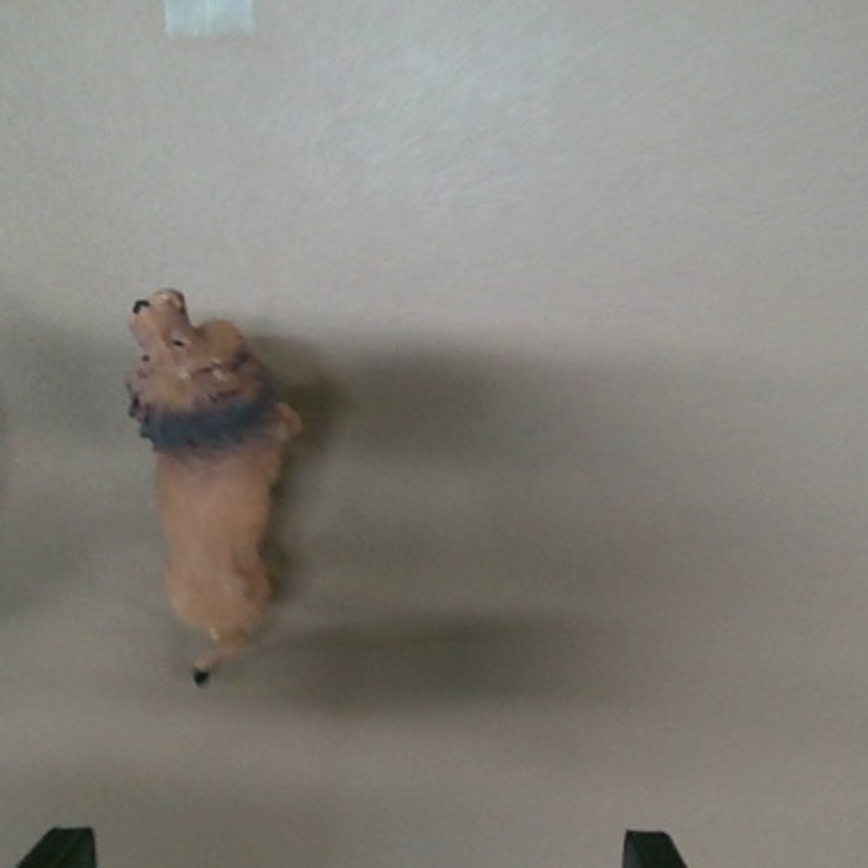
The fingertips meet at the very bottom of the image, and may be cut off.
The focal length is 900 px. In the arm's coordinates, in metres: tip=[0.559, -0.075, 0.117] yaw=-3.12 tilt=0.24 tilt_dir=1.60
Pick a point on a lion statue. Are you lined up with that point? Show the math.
Lion statue: pixel (215, 482)
Spot straight below the gripper: (385, 579)
Offset right in the image ≈ -0.038 m
Offset up in the image ≈ 0.050 m
Image right, in the arm's axes = (cos(yaw), sin(yaw)) = (cos(-3.12), sin(-3.12)) = (-1.000, -0.022)
Image up, in the arm's axes = (-sin(yaw), cos(yaw)) = (0.022, -1.000)
Move = offset right × image right + offset up × image up = -0.038 × (-1.000, -0.022) + 0.050 × (0.022, -1.000) = (0.039, -0.049) m
Target = tip + move = (0.559, -0.075) + (0.039, -0.049) = (0.598, -0.124) m
Length of the move = √(0.039² + (-0.049)²) = 0.063 m
Lined up (within 0.02 m)? 0.063 ≥ 0.02, so no
